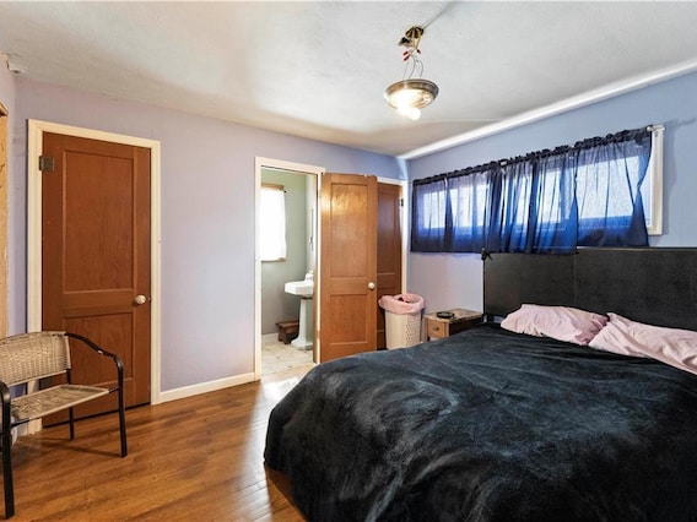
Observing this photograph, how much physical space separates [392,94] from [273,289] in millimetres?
3857

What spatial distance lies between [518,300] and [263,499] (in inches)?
101

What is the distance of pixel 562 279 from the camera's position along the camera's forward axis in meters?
2.96

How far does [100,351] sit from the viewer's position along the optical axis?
2.43m

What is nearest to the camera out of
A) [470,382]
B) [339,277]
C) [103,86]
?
[470,382]

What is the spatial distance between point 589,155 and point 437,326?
6.34 ft

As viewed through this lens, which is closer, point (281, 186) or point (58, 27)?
point (58, 27)

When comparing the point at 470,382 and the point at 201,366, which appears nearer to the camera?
the point at 470,382

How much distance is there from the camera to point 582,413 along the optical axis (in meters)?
1.51

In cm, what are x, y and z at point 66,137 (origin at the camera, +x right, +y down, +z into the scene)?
(-207, -91, 278)

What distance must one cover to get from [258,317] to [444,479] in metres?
2.77

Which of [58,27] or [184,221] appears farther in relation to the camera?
[184,221]

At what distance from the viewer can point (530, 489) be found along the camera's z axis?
3.55 ft

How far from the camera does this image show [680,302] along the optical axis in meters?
2.28

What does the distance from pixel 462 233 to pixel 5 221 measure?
12.3ft

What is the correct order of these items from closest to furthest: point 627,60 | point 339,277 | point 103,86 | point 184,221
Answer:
point 627,60 < point 103,86 < point 184,221 < point 339,277

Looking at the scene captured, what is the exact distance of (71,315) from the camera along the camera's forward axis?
2828 millimetres

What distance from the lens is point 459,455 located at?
49.2 inches

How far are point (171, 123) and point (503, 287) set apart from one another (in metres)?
3.32

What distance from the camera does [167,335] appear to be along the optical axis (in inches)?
127

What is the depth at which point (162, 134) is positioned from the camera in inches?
124

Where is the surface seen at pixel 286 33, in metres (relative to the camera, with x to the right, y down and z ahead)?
(-0.34, -1.28, 2.06)

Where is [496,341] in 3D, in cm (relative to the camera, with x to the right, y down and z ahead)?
(110, 60, 267)
